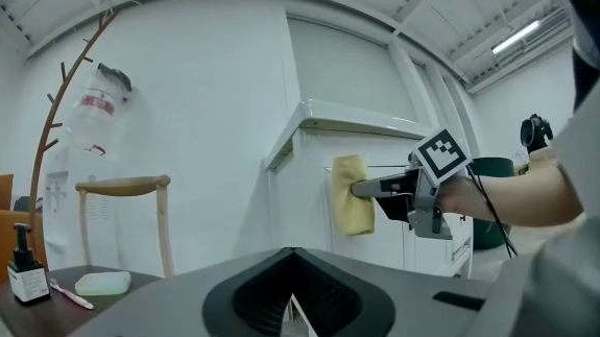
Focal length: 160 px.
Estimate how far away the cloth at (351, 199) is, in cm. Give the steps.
Real size ≈ 15.1 cm
Edges: (345, 155), (357, 235)
Size in pixels = √((357 - 345)² + (235 - 155)²) = 81 px
Depth = focal length · real size / size in pixels = 160 · 15.1 / 81 = 29.8 cm
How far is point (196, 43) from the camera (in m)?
0.893
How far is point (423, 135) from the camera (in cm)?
44.7
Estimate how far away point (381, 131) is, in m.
0.395
